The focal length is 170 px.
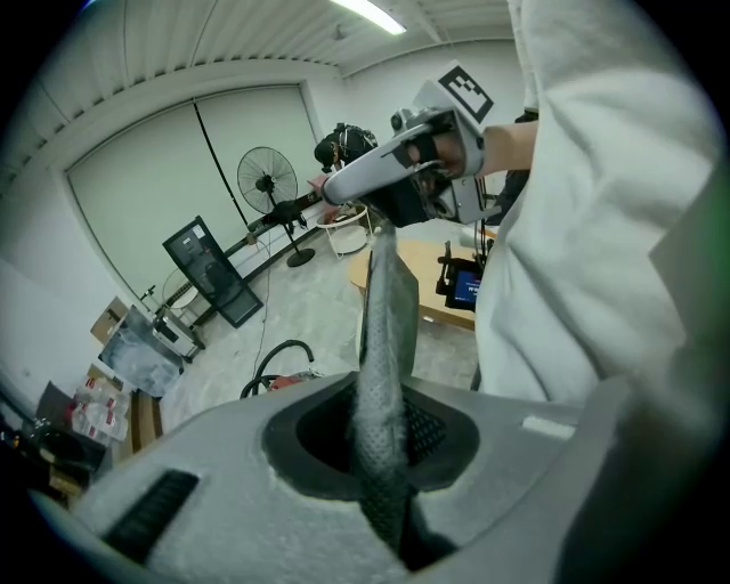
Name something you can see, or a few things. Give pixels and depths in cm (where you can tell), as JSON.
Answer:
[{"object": "standing fan", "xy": [268, 184], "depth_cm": 165.4}, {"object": "dust bag", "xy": [382, 343]}]

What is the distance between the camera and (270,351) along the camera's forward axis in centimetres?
124.0

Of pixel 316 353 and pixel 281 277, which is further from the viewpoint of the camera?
pixel 281 277

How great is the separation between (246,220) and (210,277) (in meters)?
1.364

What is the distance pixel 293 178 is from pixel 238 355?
77.90 inches

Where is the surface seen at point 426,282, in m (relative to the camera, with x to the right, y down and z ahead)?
(0.298, -0.026, 0.815)

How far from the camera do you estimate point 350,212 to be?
1922 millimetres

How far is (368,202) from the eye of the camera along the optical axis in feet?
0.569

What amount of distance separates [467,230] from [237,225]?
2.857 m

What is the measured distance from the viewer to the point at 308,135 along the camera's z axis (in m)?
2.411

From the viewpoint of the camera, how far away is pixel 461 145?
0.118m

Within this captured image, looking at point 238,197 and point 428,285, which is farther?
point 238,197

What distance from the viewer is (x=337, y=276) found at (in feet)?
5.970

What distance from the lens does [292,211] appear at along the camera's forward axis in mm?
2491

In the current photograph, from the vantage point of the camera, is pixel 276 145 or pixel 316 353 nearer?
pixel 316 353

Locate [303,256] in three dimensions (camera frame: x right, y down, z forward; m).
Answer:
(-0.850, -0.439, 2.302)

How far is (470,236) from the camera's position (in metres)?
1.154

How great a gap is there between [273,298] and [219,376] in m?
0.969
